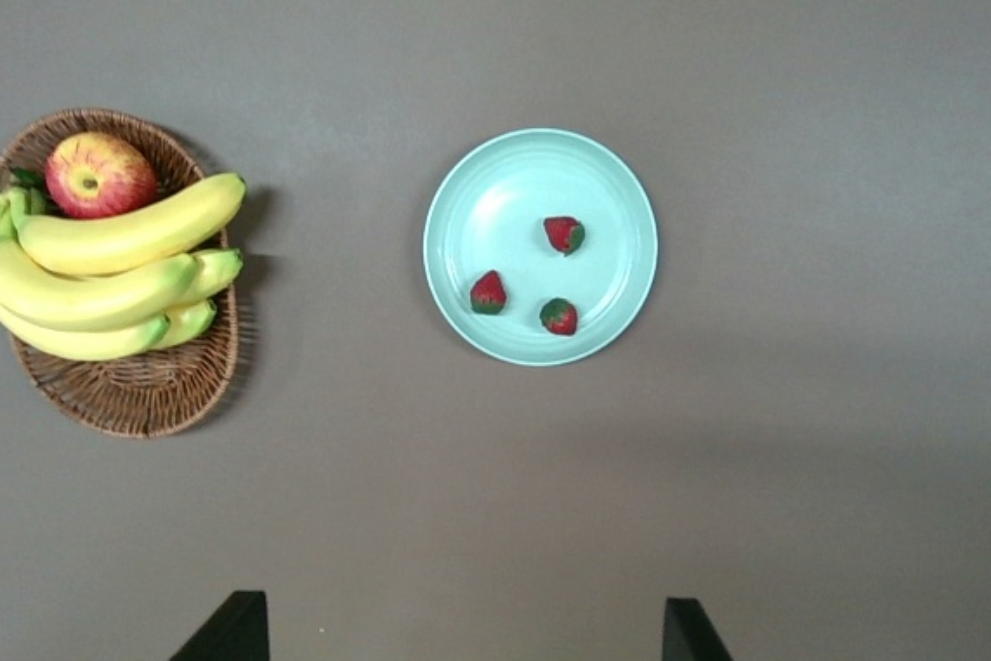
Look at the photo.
Operator: need width of the pale mint-green plate
No need to be exact. Spell it out.
Robot: Twenty centimetres
Operator: What distance is the dark-red strawberry at (490,297) from the camera at? No need to be exact. Spell it out.
Robot: Fifty-seven centimetres
Operator: Any idea how far the dark-red strawberry at (490,297) is from the pale mint-green plate at (528,176)? No need to be exact. Spell it out.
Robot: Eleven centimetres
